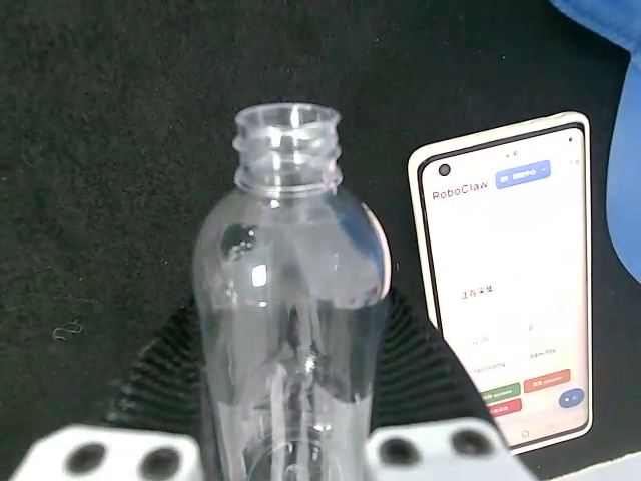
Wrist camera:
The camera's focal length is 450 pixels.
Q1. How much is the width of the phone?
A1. 7.8 cm

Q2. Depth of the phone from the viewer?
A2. 20.4 cm

